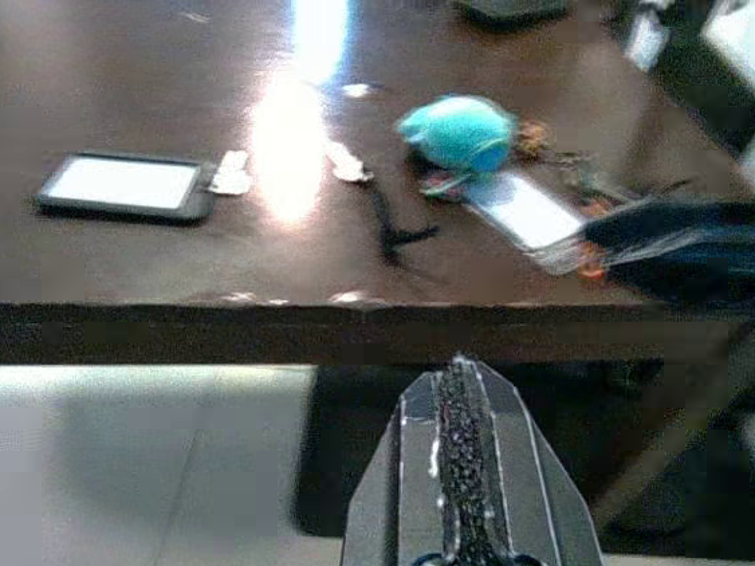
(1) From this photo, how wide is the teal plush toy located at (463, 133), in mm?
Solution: around 55 millimeters
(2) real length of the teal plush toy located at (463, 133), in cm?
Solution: around 8.3 centimeters
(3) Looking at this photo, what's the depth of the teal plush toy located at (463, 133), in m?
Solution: around 0.379 meters
